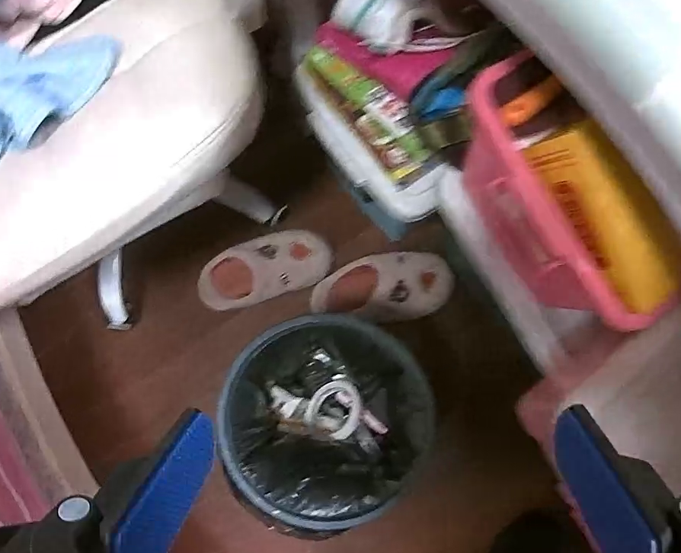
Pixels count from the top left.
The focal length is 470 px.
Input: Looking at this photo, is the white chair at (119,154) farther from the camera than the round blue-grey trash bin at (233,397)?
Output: nope
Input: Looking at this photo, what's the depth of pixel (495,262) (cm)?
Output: The range from the camera to pixel (495,262) is 56.3 centimeters.
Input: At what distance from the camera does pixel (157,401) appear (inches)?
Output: Pixel (157,401) has a depth from the camera of 33.6 inches.
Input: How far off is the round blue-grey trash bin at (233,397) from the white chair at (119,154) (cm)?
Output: The round blue-grey trash bin at (233,397) lies at a distance from the white chair at (119,154) of about 32.7 centimeters.
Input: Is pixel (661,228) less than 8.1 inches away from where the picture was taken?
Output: nope
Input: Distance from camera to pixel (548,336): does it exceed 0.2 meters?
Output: yep
